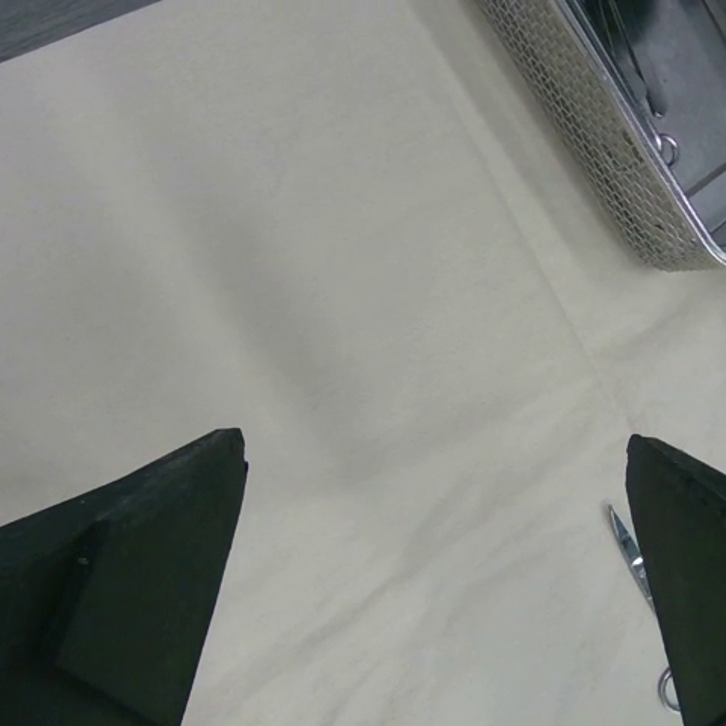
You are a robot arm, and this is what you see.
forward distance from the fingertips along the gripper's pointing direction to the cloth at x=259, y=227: 170 mm
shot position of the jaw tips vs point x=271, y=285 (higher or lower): Lower
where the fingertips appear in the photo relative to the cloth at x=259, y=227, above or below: Below
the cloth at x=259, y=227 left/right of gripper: Left
